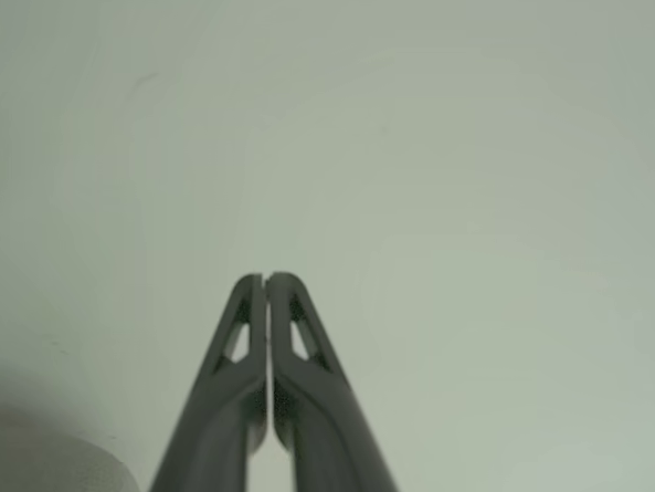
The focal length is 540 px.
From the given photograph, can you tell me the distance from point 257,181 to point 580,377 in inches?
20.51

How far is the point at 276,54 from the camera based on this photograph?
20.03 inches

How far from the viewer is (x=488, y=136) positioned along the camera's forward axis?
0.575 metres

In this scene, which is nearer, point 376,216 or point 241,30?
point 241,30

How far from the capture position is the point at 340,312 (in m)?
0.688

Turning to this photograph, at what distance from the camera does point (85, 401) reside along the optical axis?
74.8 centimetres

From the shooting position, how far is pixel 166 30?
0.487 meters

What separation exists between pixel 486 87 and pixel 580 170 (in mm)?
146

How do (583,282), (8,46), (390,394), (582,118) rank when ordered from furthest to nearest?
(390,394) → (583,282) → (582,118) → (8,46)

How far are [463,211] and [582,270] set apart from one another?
17.3 cm

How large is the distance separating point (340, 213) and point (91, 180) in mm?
278

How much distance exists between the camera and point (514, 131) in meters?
0.575

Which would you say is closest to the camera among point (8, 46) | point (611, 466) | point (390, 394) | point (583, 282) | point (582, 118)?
point (8, 46)

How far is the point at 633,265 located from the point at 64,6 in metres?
0.679

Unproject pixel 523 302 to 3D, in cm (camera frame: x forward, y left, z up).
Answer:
(69.9, -23.9, -7.0)

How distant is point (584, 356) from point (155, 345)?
569 mm

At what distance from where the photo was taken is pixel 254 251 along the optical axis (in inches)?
24.71

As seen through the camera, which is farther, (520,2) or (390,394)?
(390,394)

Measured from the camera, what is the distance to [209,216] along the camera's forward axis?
1.961ft

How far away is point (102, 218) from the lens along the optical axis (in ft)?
1.928

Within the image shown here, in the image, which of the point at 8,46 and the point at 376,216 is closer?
the point at 8,46

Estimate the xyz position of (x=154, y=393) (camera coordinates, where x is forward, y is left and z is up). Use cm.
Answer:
(74.6, 24.8, -21.1)

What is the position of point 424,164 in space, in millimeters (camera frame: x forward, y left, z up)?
(586, -101, 86)
